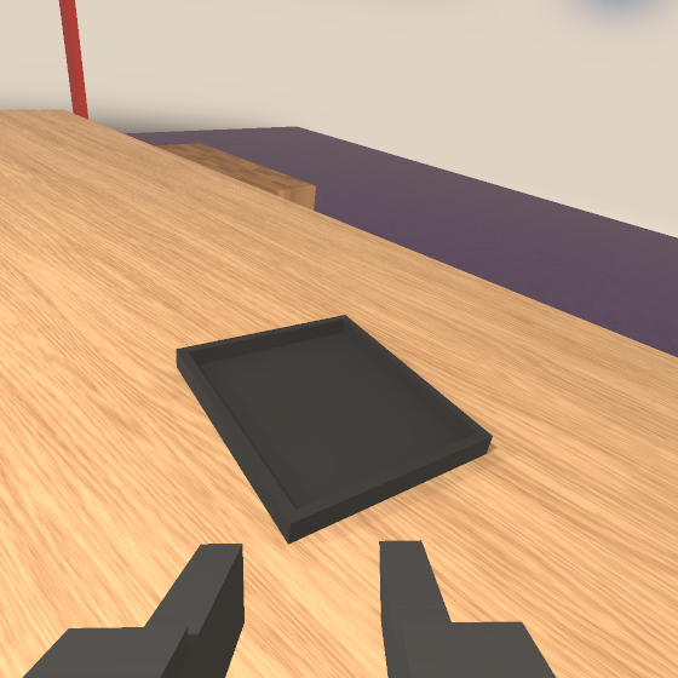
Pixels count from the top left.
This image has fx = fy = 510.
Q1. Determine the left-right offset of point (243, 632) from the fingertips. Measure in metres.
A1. Around 0.043 m to the left.

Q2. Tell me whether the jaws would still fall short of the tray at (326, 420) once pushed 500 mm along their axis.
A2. No.

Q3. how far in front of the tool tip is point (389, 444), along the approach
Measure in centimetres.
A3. About 26.1 cm, forward only.

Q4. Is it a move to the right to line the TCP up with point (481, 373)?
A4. Yes.

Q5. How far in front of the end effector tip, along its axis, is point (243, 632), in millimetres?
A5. I'd say 129 mm.

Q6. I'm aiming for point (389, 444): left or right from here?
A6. Should be right.

